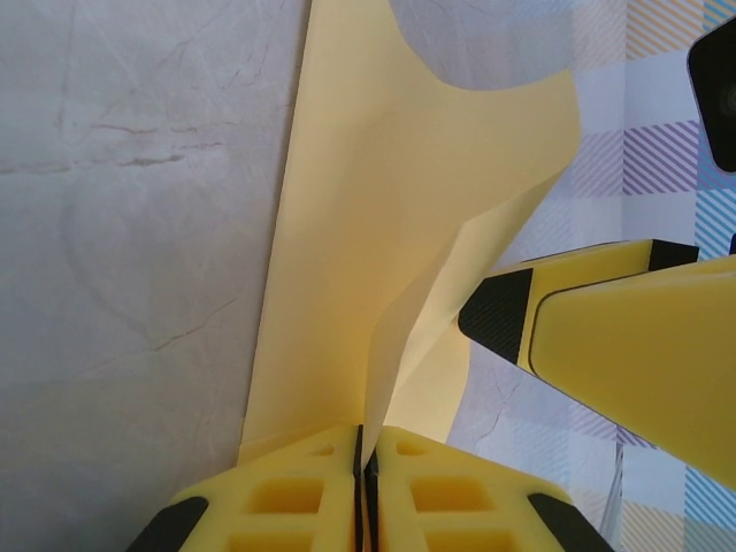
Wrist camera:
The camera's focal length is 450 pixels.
the yellow paper located at column 415, row 177 target offset from the jaw tips ... 1 cm to the right, then 4 cm up, then 6 cm forward
